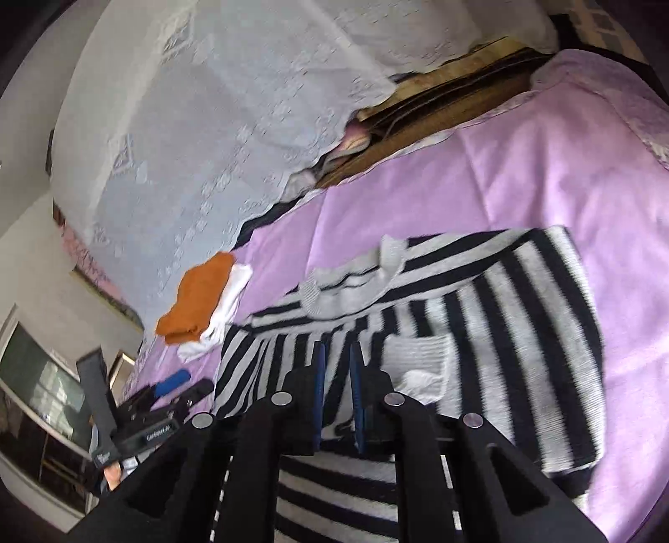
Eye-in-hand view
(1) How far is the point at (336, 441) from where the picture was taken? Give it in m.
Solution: 0.158 m.
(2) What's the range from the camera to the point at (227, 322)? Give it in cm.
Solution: 46.2 cm.
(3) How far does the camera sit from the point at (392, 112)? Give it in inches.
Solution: 17.0 in.
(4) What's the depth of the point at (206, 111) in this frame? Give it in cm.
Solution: 48.0 cm.
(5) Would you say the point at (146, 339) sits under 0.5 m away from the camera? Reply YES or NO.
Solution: NO.
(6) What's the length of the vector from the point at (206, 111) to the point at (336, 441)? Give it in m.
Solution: 0.715 m.
